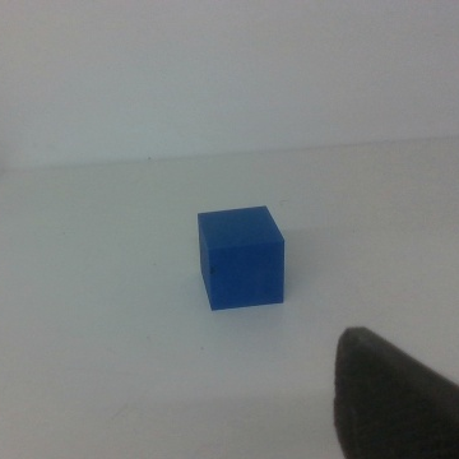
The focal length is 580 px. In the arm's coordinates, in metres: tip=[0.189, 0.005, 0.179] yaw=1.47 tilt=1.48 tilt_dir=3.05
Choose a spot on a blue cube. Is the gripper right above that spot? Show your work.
Blue cube: at (242, 259)
Spot straight below the gripper: below the picture
Offset right in the picture ~ 0.049 m
Offset up in the picture ~ 0.234 m
Picture right, in the arm's axes = (cos(yaw), sin(yaw)) = (cos(1.47), sin(1.47)) = (0.101, 0.995)
Picture up, in the arm's axes = (-sin(yaw), cos(yaw)) = (-0.995, 0.101)
Move = offset right * picture right + offset up * picture up = 0.049 * (0.101, 0.995) + 0.234 * (-0.995, 0.101) = (-0.228, 0.072) m
New position = tip + move = (0.189, 0.005) + (-0.228, 0.072) = (-0.039, 0.077) m
Distance to move = sqrt((-0.228)**2 + 0.072**2) = 0.239 m
Lined up (within 0.02 m)? 0.239 >= 0.02, so no
